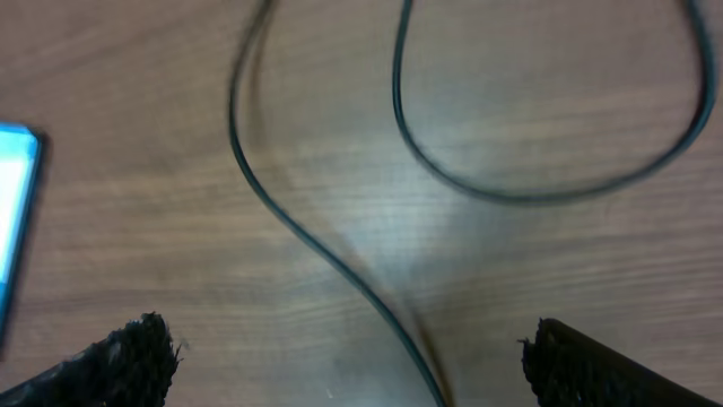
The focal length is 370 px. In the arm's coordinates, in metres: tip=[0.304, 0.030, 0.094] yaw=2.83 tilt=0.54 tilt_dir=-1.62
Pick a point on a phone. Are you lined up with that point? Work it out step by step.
Phone: pixel (20, 146)
Going straight down, the gripper lands at: (389, 282)
Offset right in the picture ~ -0.254 m
Offset up in the picture ~ 0.084 m
Picture right, in the arm's axes = (cos(yaw), sin(yaw)) = (cos(2.83), sin(2.83)) = (-0.952, 0.307)
Picture up, in the arm's axes = (-sin(yaw), cos(yaw)) = (-0.307, -0.952)
Move = offset right * picture right + offset up * picture up = -0.254 * (-0.952, 0.307) + 0.084 * (-0.307, -0.952) = (0.216, -0.158) m
Target = tip + move = (0.304, 0.030) + (0.216, -0.158) = (0.520, -0.128) m
Distance to move = sqrt(0.216**2 + (-0.158)**2) = 0.268 m
Lined up (within 0.02 m)? 0.268 >= 0.02, so no
